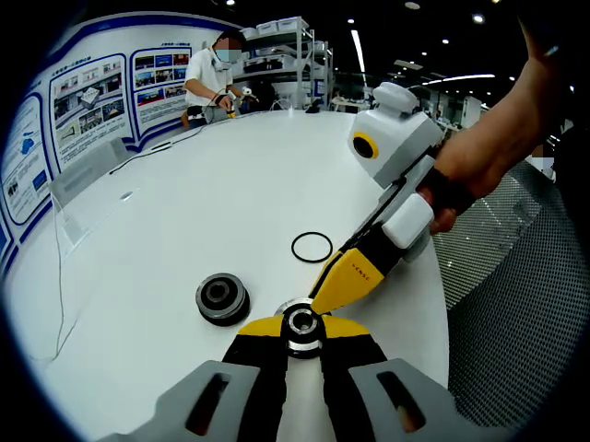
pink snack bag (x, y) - pink snack bag not visible
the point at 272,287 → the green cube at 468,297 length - not in the image
